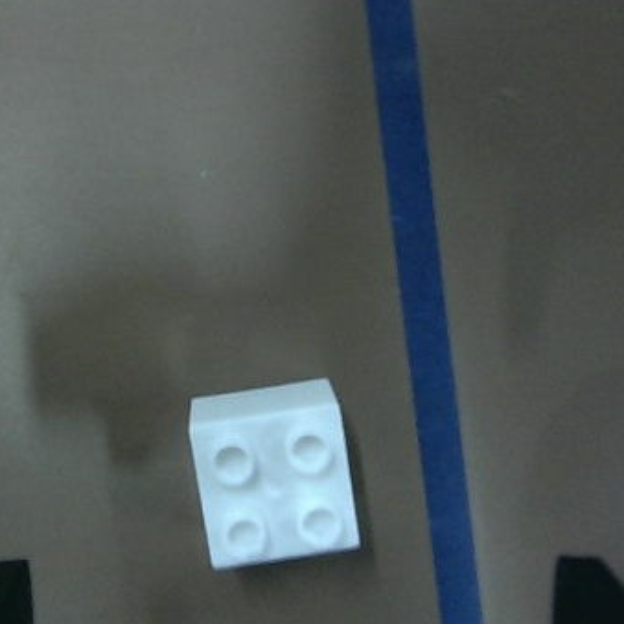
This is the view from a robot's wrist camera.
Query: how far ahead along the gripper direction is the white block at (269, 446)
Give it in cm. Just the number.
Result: 1.4
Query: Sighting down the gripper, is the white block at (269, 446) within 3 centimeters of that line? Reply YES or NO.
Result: YES
